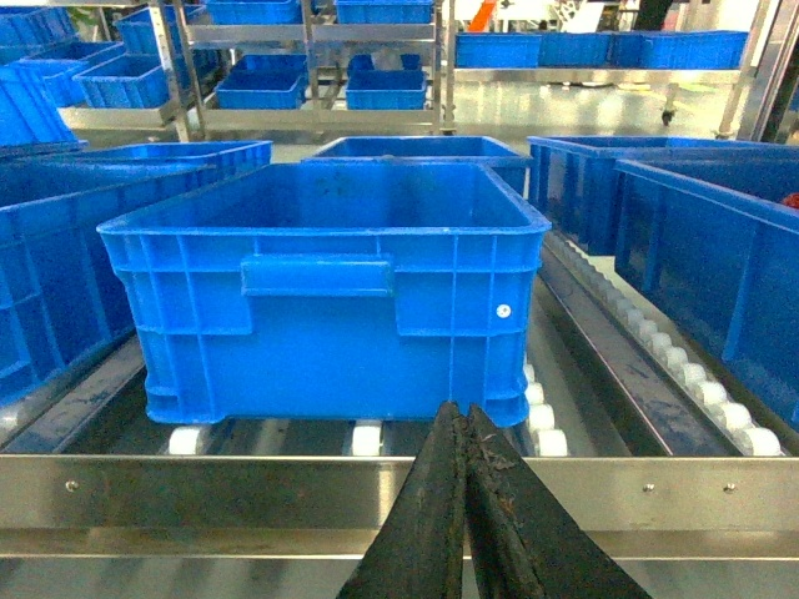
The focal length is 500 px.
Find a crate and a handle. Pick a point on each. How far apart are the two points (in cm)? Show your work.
Crate: at (708, 243), depth ≈ 52.6 cm
Handle: at (295, 275), depth ≈ 33.9 cm
Difference across the image ≈ 39.6 cm
Depth difference = 52.6 - 33.9 = 18.7 cm
Total distance = √(difference across the image² + depth difference²) = √(39.6² + 18.7²) = 43.8 cm
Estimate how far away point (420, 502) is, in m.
0.072
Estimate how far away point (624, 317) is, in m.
0.660
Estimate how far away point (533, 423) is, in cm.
42.1
